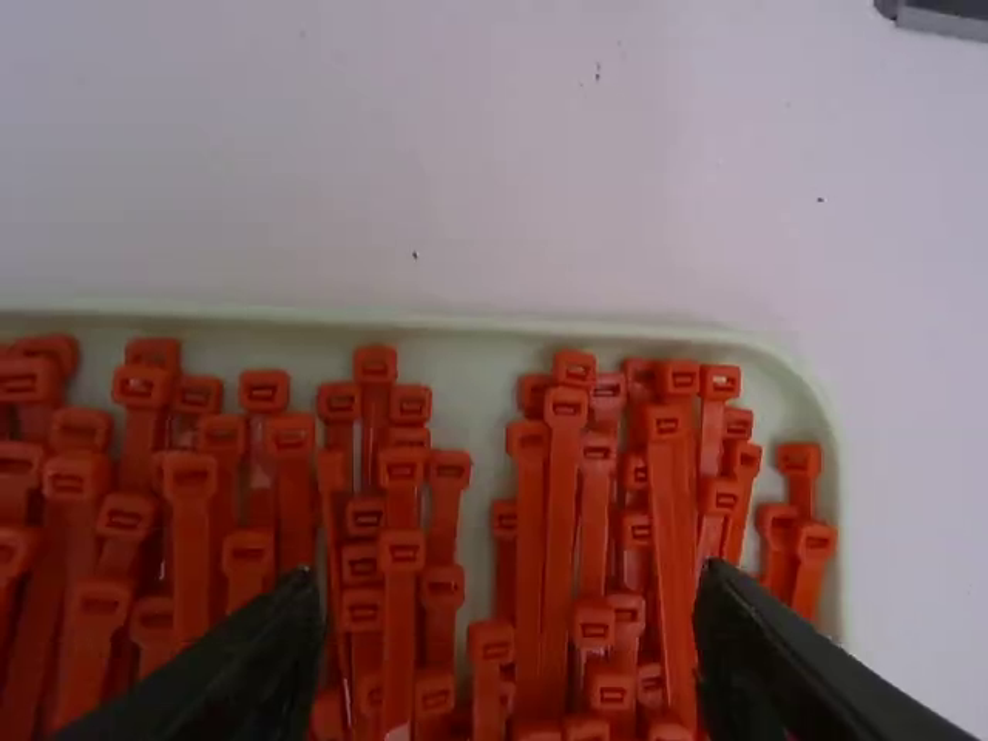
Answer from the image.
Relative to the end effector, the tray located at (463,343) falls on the left.
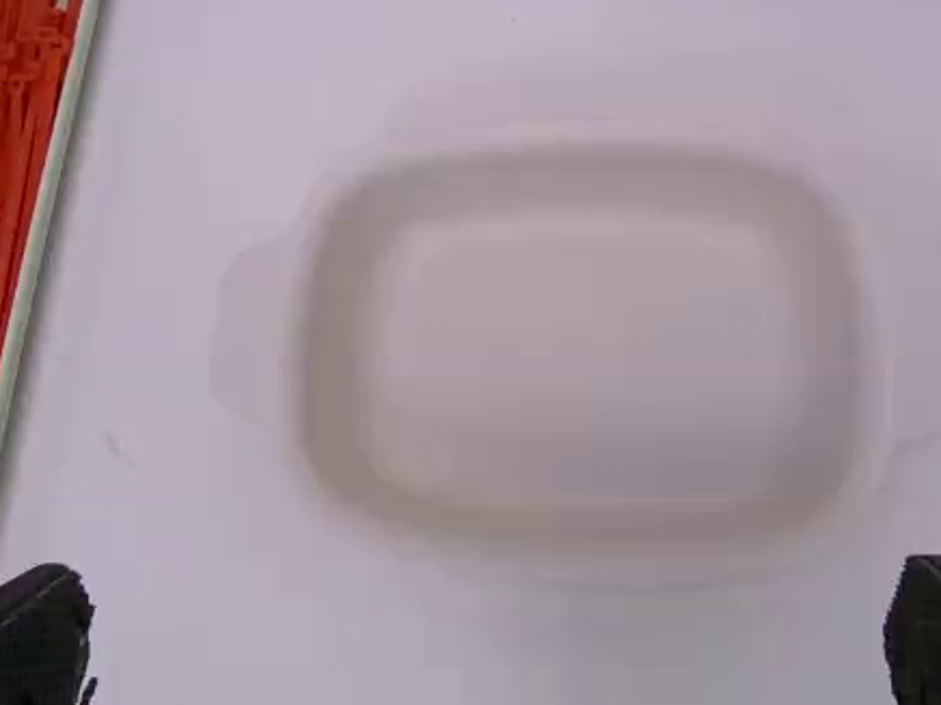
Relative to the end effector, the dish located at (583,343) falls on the right.
